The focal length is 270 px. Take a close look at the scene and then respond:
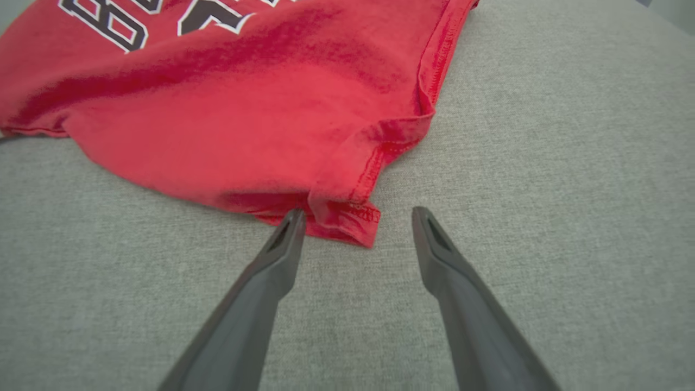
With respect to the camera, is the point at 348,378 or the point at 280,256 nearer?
the point at 280,256

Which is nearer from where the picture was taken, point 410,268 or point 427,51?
point 410,268

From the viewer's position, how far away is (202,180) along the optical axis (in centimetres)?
13.2

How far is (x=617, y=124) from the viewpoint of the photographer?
15.4 cm

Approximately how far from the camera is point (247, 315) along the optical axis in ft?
0.215

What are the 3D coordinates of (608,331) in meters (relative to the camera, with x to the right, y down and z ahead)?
(0.110, 0.057, 0.107)

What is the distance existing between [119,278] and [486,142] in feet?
0.652

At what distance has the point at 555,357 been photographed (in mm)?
105

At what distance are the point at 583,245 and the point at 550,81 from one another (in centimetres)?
11.2

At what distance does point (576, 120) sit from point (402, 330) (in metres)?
0.158

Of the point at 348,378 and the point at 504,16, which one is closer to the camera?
the point at 348,378

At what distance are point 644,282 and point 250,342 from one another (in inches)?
6.55

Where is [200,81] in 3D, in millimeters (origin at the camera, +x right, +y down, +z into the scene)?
(-90, -70, 163)

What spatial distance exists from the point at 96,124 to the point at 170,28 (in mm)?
84

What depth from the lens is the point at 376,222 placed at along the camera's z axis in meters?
0.124

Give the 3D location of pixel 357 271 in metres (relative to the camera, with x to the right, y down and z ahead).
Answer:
(0.005, 0.034, 0.120)

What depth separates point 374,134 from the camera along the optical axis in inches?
4.92

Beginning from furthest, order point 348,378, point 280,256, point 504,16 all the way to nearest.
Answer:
point 504,16 > point 348,378 > point 280,256

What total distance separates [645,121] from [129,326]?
0.982ft

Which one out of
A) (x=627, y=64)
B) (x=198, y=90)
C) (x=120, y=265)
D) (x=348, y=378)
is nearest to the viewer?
(x=348, y=378)

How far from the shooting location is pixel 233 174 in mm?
131

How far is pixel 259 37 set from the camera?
0.156 m

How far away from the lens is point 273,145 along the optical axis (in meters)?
0.137
